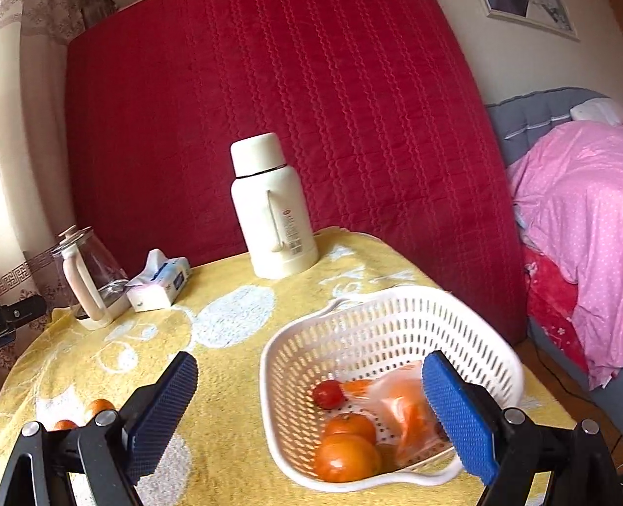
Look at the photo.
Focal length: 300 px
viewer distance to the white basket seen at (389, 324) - 0.27 meters
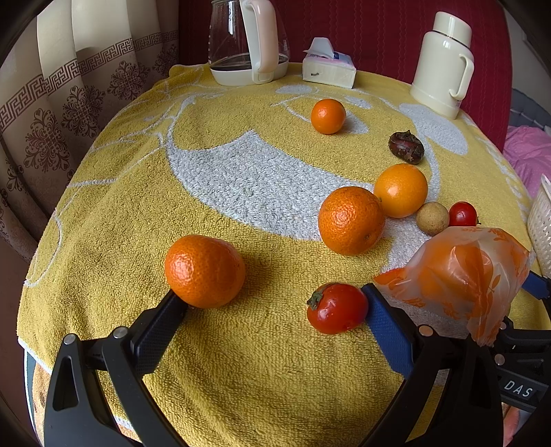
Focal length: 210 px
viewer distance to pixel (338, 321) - 0.08 meters
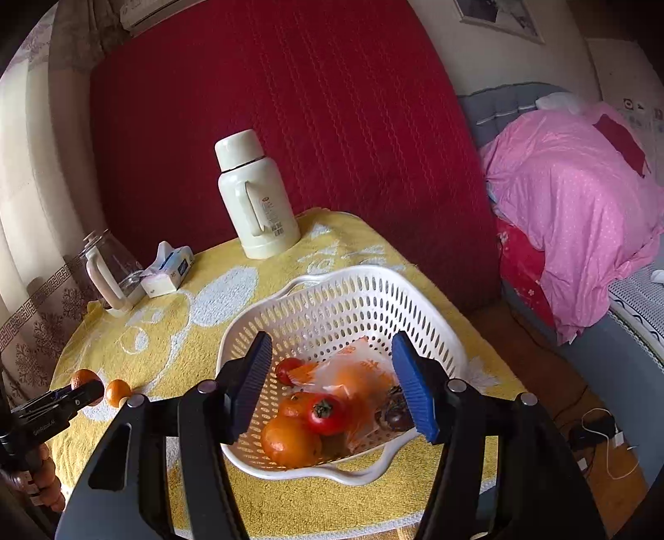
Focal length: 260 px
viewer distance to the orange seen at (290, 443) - 0.13 meters
